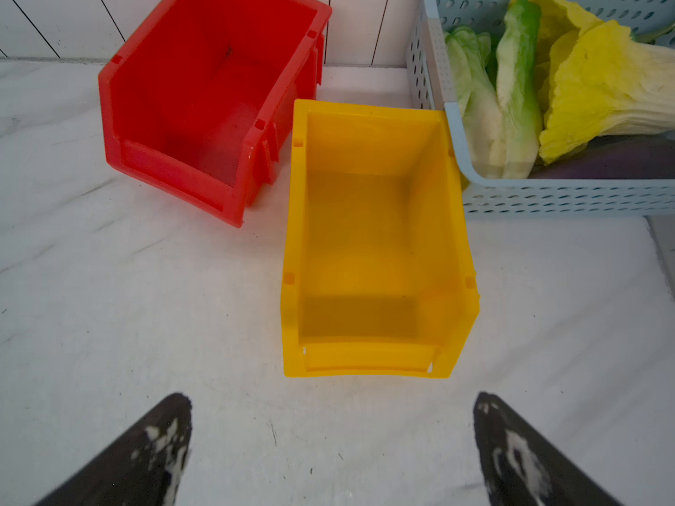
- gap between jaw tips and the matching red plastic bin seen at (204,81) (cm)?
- 31.6 cm
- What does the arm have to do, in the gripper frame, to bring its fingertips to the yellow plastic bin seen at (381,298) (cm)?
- right 4.0 cm, down 6.7 cm, forward 14.6 cm
